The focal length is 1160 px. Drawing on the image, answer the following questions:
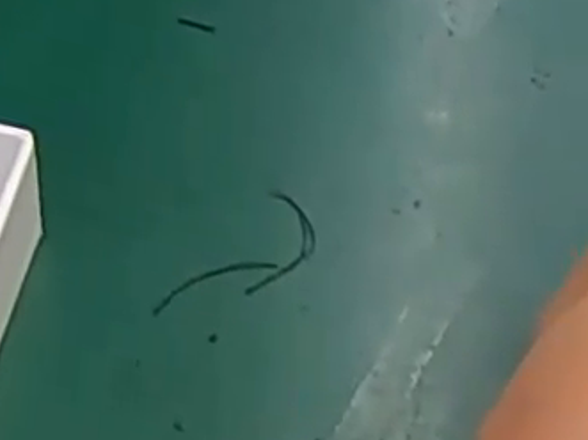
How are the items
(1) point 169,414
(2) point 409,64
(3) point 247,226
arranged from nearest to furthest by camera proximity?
1. (1) point 169,414
2. (3) point 247,226
3. (2) point 409,64

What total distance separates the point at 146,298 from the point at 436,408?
54 mm

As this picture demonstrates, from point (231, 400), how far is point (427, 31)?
4.12 inches

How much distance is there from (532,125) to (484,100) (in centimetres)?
1.2

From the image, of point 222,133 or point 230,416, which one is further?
point 222,133

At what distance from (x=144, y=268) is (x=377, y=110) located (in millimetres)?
65

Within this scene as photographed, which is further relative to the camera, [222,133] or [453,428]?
[222,133]

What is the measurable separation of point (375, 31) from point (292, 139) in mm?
38

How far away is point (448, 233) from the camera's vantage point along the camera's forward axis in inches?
8.75

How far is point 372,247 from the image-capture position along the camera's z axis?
220 millimetres

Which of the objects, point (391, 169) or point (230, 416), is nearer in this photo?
point (230, 416)

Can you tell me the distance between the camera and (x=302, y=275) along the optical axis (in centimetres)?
21.4

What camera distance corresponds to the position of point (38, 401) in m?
0.19

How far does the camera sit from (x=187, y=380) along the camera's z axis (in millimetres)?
199

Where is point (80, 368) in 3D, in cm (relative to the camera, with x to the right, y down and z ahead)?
(-3.6, 2.5, 19.7)

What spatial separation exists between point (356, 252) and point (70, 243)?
53 millimetres

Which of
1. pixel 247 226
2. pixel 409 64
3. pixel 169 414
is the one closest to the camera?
pixel 169 414

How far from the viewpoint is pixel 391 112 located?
0.24m

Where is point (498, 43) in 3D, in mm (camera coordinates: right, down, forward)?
(46, -40, 260)

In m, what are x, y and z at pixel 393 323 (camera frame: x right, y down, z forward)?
(0.018, 0.018, 0.207)

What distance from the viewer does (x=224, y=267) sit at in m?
0.21

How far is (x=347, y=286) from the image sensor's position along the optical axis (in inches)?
8.40

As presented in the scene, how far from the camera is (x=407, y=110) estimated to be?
0.24m
